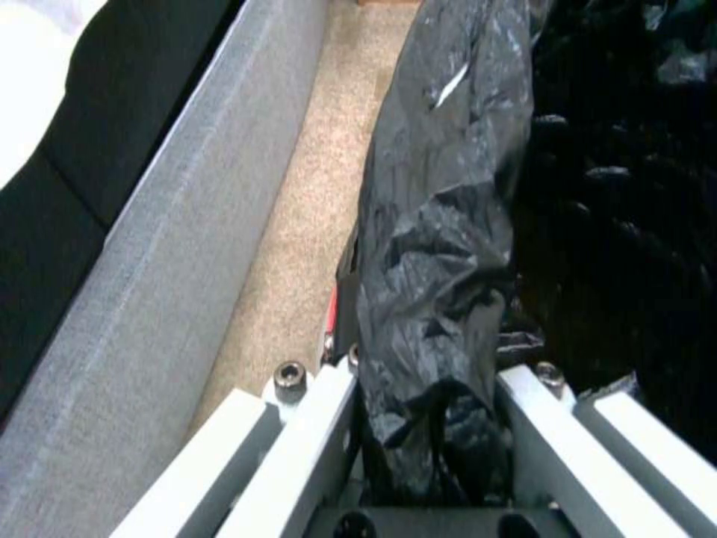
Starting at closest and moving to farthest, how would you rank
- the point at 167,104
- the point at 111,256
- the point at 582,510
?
1. the point at 582,510
2. the point at 111,256
3. the point at 167,104

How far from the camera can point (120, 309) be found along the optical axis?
0.31 meters

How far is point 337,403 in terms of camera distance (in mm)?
83

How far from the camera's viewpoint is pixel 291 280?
0.51m

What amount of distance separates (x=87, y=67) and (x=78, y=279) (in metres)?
0.13

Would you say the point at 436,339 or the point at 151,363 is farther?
the point at 151,363

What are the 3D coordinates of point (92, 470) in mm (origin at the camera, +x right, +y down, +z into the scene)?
(-219, 126, 301)

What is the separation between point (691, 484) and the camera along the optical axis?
6.3cm

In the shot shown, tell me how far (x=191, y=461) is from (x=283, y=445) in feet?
0.06

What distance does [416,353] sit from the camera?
0.246ft

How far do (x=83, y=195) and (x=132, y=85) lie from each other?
93 mm

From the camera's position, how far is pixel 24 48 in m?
0.18

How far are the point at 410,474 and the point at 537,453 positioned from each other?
0.085 feet

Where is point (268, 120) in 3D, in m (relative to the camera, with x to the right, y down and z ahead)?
(-0.126, -0.157, 0.520)

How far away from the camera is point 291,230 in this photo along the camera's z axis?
21.78 inches

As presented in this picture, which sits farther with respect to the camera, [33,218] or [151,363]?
[151,363]

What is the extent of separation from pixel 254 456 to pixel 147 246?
0.31 m

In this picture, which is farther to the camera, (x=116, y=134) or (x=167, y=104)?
(x=167, y=104)

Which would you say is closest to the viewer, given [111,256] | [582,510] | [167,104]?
[582,510]

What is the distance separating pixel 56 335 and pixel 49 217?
0.234 feet

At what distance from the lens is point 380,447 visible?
7.7 centimetres

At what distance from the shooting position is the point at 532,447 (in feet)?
0.25

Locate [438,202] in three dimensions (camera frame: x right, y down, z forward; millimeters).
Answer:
(18, -11, 82)
